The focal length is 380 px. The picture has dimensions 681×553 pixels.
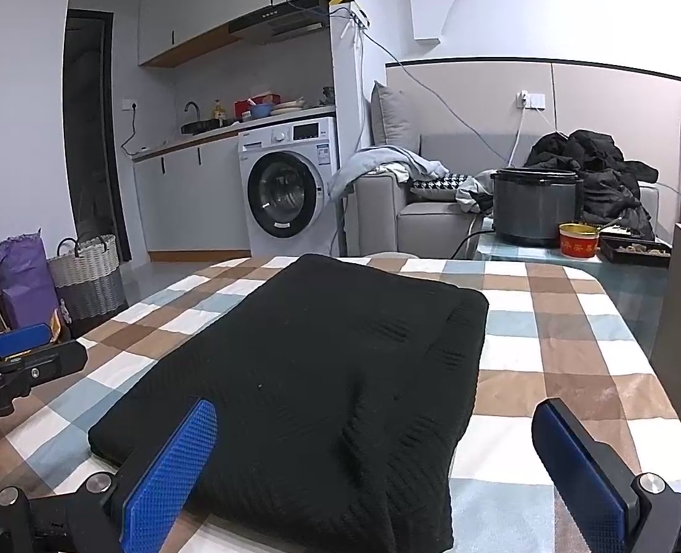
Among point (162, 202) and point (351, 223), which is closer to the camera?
point (351, 223)

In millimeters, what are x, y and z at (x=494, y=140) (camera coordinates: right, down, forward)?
(990, -905, 2242)

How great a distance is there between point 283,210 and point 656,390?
2244mm

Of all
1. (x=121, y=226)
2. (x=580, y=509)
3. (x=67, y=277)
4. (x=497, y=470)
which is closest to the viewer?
(x=580, y=509)

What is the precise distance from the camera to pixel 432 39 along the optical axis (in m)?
2.244

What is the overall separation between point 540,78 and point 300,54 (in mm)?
1679

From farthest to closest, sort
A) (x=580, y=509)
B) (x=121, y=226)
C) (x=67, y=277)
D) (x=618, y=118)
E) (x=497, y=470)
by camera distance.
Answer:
(x=121, y=226)
(x=618, y=118)
(x=67, y=277)
(x=497, y=470)
(x=580, y=509)

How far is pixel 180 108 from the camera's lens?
115.34 inches

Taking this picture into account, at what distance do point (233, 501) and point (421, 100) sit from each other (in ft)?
8.519

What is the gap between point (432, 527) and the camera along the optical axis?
0.136 m

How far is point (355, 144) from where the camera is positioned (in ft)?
6.610

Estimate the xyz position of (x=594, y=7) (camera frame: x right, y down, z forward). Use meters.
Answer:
(1.775, -2.004, 1.768)

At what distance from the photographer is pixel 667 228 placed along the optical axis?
179.1cm

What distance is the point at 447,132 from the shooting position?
2329 millimetres

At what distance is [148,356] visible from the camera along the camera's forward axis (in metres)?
0.367

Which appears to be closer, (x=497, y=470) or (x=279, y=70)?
(x=497, y=470)

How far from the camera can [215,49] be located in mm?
2636

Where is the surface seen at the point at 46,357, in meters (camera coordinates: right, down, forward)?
(-0.178, 0.045, 0.174)

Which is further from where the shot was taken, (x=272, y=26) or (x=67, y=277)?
(x=272, y=26)

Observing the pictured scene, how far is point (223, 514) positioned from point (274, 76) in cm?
291.8

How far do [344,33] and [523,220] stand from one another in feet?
5.077

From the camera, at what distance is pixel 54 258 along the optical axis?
132.6 centimetres

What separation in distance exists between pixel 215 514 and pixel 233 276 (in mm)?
484
